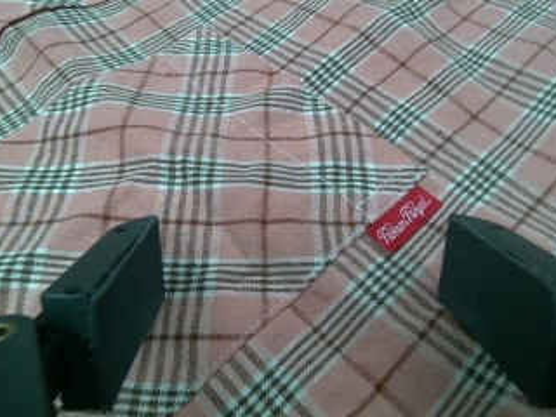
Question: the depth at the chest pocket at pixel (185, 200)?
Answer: 4.3 inches

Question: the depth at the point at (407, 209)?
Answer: 4.4 inches

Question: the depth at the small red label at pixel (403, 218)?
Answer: 4.4 inches

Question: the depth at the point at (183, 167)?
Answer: 4.5 inches

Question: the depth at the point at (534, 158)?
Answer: 4.8 inches

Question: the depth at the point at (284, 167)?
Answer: 4.6 inches

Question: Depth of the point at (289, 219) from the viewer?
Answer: 4.3 inches

